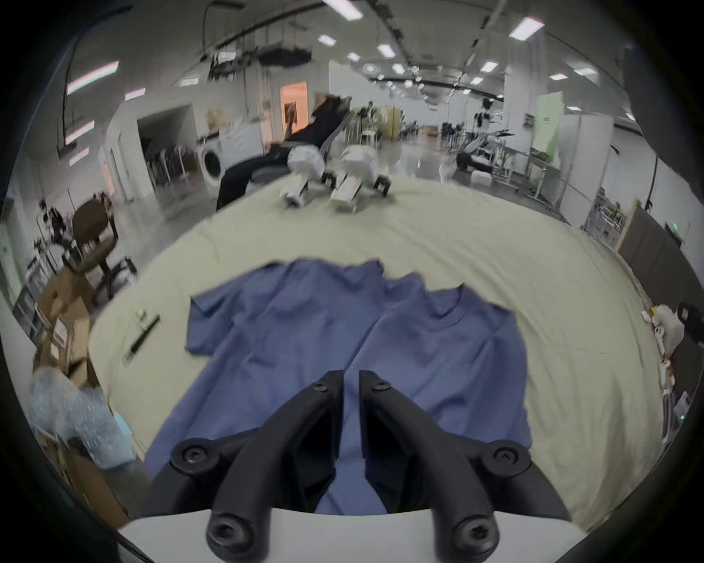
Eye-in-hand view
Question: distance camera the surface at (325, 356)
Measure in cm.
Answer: ~23.0 centimeters

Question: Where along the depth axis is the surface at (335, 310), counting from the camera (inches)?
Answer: ~11.0 inches

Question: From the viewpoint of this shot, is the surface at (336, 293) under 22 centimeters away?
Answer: nope

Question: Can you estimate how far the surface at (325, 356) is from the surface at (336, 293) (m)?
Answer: ~0.101 meters

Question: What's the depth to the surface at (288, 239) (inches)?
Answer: ~16.6 inches

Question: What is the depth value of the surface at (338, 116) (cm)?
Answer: ~116.4 centimeters

